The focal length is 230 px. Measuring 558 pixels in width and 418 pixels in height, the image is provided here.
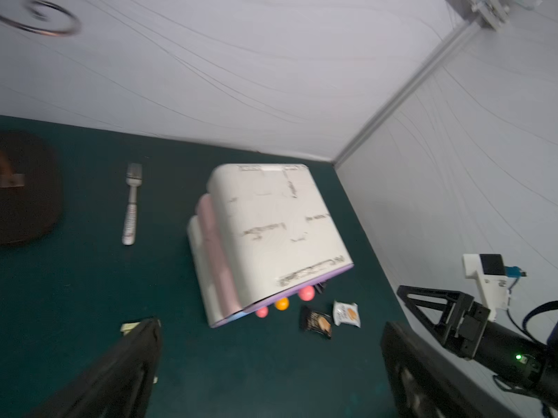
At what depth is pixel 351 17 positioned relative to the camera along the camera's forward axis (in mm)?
509

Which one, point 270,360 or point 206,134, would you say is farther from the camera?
point 206,134

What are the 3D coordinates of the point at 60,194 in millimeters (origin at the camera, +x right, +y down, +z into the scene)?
(-395, -24, 408)

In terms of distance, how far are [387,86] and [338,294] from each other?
592 mm

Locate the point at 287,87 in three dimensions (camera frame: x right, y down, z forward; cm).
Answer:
(2.1, -29.3, 60.2)

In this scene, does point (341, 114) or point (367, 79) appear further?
point (341, 114)

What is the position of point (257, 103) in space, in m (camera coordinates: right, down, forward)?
(-0.057, -0.259, 0.610)

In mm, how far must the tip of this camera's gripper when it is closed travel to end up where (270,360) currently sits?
426

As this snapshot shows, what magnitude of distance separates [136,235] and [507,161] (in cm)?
85.2

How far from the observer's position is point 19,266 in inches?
13.67

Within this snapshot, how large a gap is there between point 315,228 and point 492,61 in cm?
64.3

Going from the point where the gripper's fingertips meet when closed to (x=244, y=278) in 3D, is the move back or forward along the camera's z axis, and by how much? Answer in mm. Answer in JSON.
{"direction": "forward", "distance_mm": 203}

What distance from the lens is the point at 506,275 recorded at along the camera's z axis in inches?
13.30

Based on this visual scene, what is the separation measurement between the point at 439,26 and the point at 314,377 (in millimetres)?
840

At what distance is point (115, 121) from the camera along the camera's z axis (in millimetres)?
520

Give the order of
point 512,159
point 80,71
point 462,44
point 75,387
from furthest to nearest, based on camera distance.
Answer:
1. point 462,44
2. point 512,159
3. point 80,71
4. point 75,387

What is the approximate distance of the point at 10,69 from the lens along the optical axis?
376 millimetres

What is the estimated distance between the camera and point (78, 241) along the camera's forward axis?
15.69 inches

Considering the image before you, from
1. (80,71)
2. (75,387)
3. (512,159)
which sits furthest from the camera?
(512,159)

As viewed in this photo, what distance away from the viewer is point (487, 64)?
23.69 inches

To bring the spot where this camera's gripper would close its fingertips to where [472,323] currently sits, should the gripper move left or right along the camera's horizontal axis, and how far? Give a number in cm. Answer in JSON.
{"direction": "right", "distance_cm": 24.6}

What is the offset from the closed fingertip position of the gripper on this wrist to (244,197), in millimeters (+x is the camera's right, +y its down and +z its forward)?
(-48, -64, 244)

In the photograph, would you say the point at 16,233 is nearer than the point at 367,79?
Yes

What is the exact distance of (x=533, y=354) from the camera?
0.949 ft

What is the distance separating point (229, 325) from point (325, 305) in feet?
0.80

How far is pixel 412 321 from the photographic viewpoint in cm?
69.8

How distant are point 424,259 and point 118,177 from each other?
86.5 centimetres
